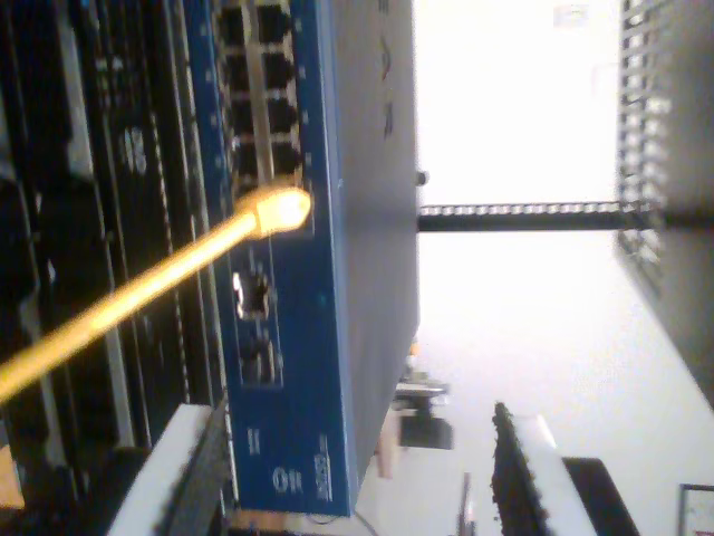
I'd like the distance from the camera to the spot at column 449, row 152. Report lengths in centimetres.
318.2 cm
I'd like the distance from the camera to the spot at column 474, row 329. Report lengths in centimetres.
279.4 cm
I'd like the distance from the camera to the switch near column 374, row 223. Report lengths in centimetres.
29.4 cm
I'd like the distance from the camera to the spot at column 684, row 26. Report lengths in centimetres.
36.8 cm
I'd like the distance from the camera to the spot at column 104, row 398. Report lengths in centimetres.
24.8 cm
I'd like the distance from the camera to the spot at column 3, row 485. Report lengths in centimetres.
29.5 cm
